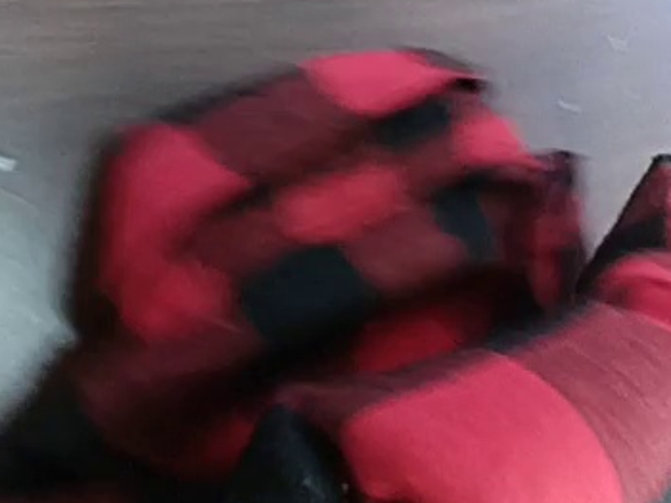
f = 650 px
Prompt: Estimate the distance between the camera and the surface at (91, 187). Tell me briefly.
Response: Looks like 13 cm.

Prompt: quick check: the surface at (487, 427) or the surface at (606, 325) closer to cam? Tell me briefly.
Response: The surface at (487, 427) is the nearer one.

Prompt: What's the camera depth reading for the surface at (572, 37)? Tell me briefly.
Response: That's 31 cm.

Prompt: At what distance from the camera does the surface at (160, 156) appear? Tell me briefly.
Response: Approximately 14 cm.

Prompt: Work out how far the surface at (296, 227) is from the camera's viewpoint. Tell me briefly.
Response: That's 15 cm.

